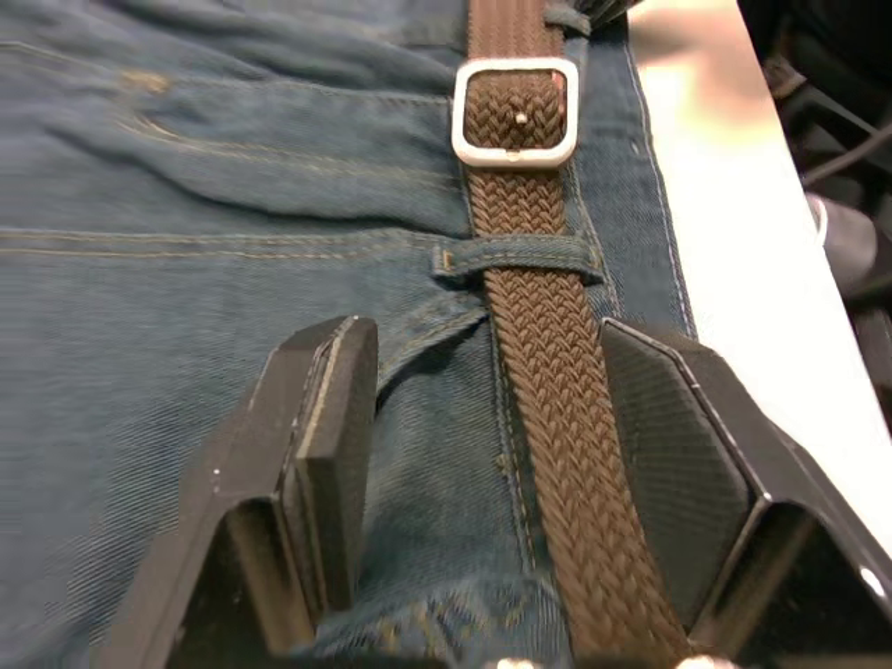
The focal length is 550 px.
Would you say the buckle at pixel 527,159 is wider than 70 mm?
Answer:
No
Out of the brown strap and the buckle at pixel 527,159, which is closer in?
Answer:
The brown strap
